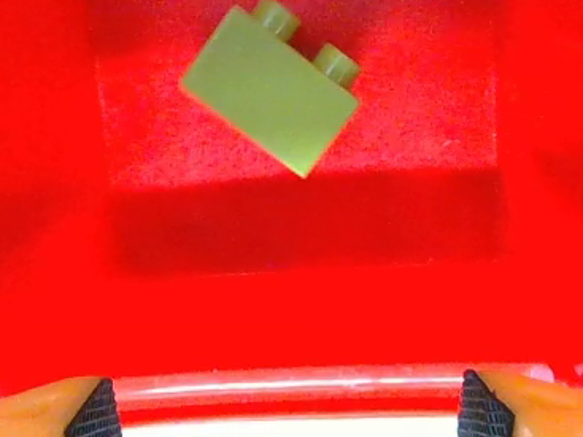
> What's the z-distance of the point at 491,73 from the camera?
About 5.7 inches.
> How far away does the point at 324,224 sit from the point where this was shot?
About 6.3 inches.
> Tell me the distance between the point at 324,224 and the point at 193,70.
About 2.3 inches.
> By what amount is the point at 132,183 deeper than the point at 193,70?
About 1.5 inches.
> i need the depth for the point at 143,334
About 5.4 inches.
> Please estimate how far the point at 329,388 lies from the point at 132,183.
About 2.8 inches.
